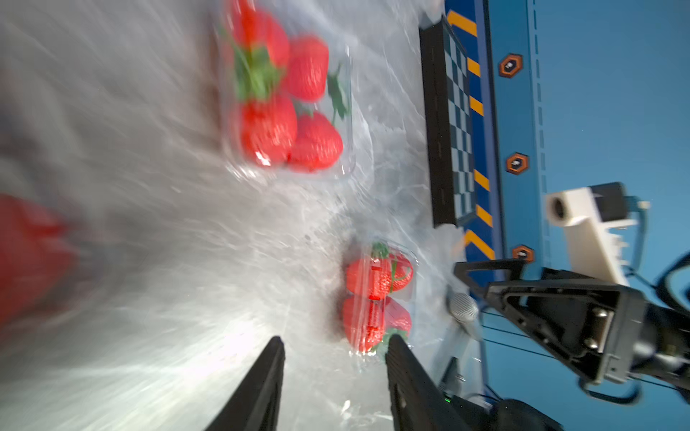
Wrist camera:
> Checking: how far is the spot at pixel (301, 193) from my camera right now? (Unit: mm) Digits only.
181
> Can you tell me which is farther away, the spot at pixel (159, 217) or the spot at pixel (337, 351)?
spot at pixel (337, 351)
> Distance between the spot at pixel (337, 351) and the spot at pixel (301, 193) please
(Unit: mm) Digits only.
134
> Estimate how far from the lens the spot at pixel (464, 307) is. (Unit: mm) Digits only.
436
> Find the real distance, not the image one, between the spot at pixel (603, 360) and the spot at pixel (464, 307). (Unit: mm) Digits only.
279
